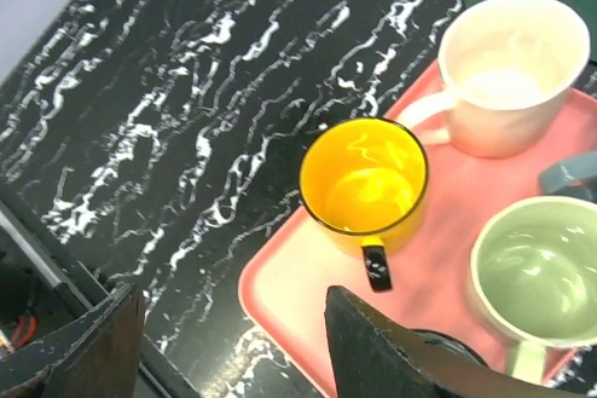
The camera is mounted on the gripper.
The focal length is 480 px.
### After mirroring the image left-to-right, is the pink mug located at column 506, row 55 on the right or left side?
Left

### Is the list [the pale green mug located at column 539, row 270, the yellow mug located at column 366, row 188] already sorted by image x from largest to smallest, with x growing rightward?
Yes

### Would packing the pink mug located at column 506, row 55 away shrink the tally of items left of the gripper in the camera's view?
No

### Which side, right or left, should the arm veer to deliberately nudge the pale green mug located at column 539, row 270?
Right

### If I draw an arrow from the gripper to the yellow mug located at column 366, row 188, does it point right or left?
Right

